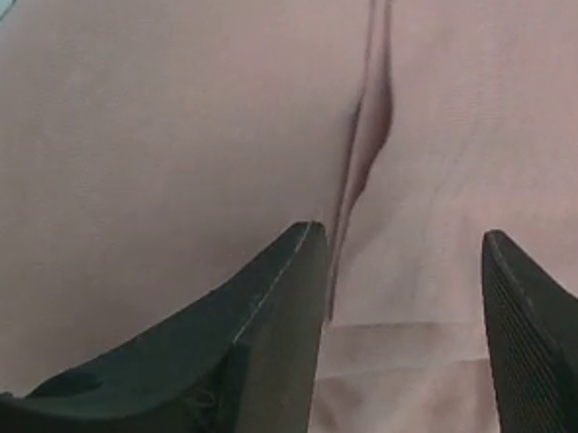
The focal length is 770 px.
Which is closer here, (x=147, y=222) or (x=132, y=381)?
(x=132, y=381)

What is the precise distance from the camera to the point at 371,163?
6.91 inches

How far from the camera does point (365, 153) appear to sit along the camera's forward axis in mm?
175

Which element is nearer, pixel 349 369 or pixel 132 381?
pixel 132 381

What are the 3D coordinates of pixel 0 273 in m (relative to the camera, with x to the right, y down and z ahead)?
(-0.057, 0.011, 0.165)

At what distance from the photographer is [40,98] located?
0.505ft

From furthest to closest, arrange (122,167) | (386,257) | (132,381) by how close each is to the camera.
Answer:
(386,257), (122,167), (132,381)

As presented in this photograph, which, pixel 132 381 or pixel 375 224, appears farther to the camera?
pixel 375 224

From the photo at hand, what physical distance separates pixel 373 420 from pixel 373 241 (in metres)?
0.053

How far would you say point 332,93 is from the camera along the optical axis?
17.0cm

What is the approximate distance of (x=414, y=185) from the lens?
0.178 metres

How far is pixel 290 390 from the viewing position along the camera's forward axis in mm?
118

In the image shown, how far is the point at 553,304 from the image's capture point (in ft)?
0.325

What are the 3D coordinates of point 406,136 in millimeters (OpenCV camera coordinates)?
(27, -18, 172)

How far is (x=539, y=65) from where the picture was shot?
0.176 meters

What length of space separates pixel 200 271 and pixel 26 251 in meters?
0.036

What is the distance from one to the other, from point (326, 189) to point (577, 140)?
63 millimetres

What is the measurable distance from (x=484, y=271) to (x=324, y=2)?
0.067 metres

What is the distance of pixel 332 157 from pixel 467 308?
0.170ft

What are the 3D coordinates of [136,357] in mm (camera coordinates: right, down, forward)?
(-16, 15, 89)

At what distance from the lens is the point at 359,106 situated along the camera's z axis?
0.172m

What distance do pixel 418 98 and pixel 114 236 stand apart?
0.072m

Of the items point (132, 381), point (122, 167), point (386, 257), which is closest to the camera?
point (132, 381)
